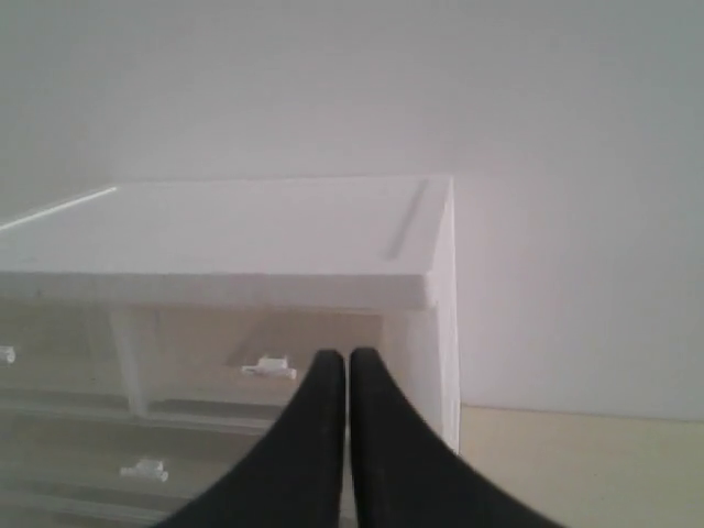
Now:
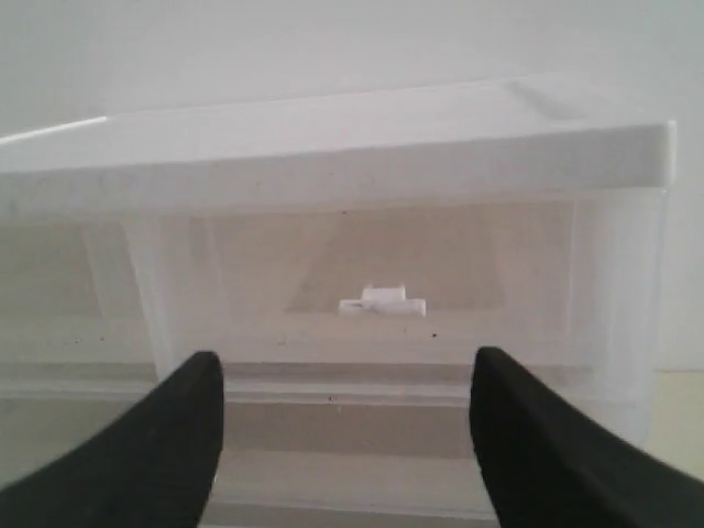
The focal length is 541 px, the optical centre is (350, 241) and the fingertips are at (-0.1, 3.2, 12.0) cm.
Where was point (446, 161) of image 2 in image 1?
[304, 286]
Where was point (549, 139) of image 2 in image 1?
[361, 278]
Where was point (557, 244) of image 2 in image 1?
[378, 338]
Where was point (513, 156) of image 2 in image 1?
[342, 287]
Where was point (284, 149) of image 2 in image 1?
[211, 267]
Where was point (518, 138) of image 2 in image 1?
[345, 276]
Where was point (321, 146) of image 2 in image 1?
[233, 269]
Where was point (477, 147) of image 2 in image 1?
[323, 280]
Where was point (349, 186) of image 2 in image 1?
[246, 297]
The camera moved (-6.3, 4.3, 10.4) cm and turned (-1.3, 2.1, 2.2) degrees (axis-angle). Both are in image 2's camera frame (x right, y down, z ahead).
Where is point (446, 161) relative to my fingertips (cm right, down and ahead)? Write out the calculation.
Match in image 1: (304, 286)
Lens distortion: small
Corrected for the turn = (304, 286) rotated by (1.3, -2.1, -2.2) degrees = (286, 276)
Disparity in x = 286 - 446 = -160 px
Pixels from centre = 286 - 350 = -64 px
Depth = (focal length × move right - pixels from centre × move ahead) / disparity = (541 × (-6.3) - (-64) × 10.4) / (-160) = (-3408.3 - (-665.6)) / (-160) = -2742.7 / (-160) = 17.1 cm
Right of the camera = (x - centre x) × depth / focal length = (446 - 350) × 17.1 / 541 = 3.0 cm
Down from the camera = (y - centre y) × depth / focal length = (161 - 241) × 17.1 / 541 = -2.5 cm
Offset = (right, down, depth) - fingertips = (3.0, -2.5, 17.1) - (-0.1, 3.2, 12.0) = (3.1, -5.7, 5.1) cm
If I closed now, would that point be between the fingertips? no
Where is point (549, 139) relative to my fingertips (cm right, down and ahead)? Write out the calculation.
Match in image 1: (361, 278)
Lens distortion: small
Corrected for the turn = (361, 278) rotated by (1.3, -2.1, -2.2) degrees = (342, 266)
Disparity in x = 342 - 549 = -207 px
Pixels from centre = 342 - 350 = -8 px
Depth = (focal length × move right - pixels from centre × move ahead) / disparity = (541 × (-6.3) - (-8) × 10.4) / (-207) = (-3408.3 - (-83.2)) / (-207) = -3325.1 / (-207) = 16.1 cm
Right of the camera = (x - centre x) × depth / focal length = (549 - 350) × 16.1 / 541 = 5.9 cm
Down from the camera = (y - centre y) × depth / focal length = (139 - 241) × 16.1 / 541 = -3.0 cm
Offset = (right, down, depth) - fingertips = (5.9, -3.0, 16.1) - (-0.1, 3.2, 12.0) = (6.0, -6.2, 4.1) cm
If I closed now, would that point be between the fingertips? no
